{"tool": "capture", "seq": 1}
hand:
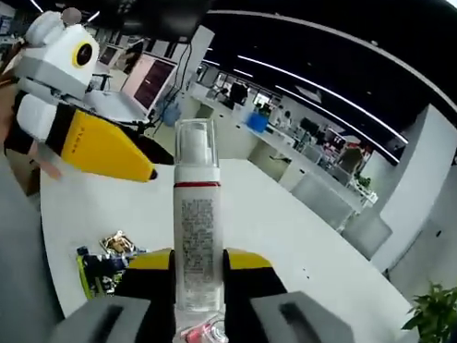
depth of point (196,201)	0.103 metres
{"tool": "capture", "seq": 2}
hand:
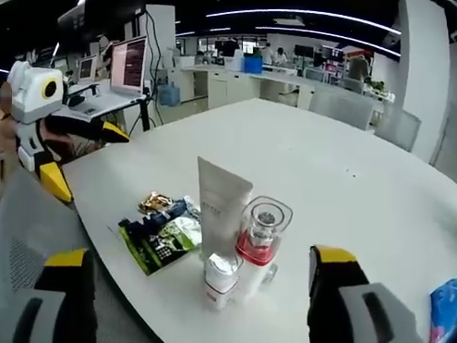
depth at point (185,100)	3.715 metres
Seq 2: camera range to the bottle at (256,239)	0.159 metres
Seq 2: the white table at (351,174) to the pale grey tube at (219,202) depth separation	0.335 metres
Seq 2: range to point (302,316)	0.204 metres
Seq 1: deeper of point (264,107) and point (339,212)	Point (264,107)
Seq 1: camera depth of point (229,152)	2.914 metres
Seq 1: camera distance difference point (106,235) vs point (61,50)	0.241 metres
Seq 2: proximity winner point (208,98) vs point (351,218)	Point (351,218)
